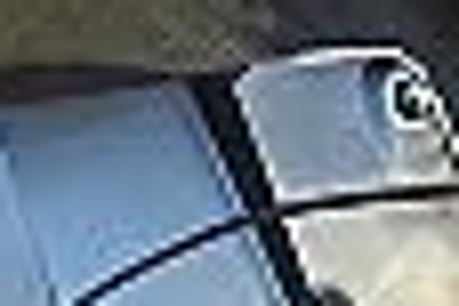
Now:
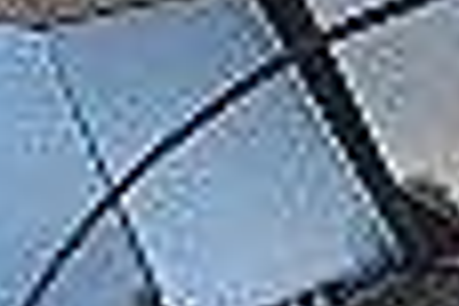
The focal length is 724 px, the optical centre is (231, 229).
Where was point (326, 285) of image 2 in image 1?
out of view
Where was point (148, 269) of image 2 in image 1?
out of view
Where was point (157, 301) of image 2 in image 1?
out of view
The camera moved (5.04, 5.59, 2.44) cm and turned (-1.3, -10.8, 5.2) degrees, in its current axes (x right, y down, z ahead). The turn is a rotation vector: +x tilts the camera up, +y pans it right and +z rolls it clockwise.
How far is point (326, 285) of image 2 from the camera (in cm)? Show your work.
Same point in image 1: out of view, so can't triangulate
Depth by eye ~ 49.4 cm
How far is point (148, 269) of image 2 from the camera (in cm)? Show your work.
Same point in image 1: out of view, so can't triangulate
Depth by eye ~ 45.0 cm
